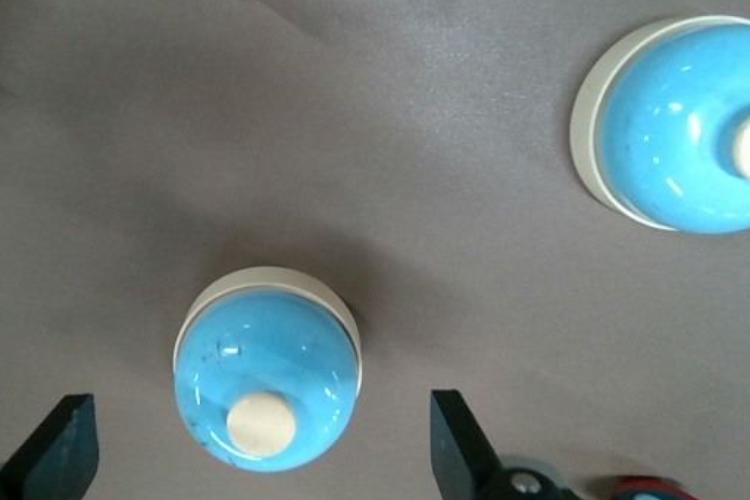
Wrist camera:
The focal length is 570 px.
**Question:** Check whether the width of the blue bell at pixel (268, 372) is under 0.1m. (yes/no)
**Answer:** Yes

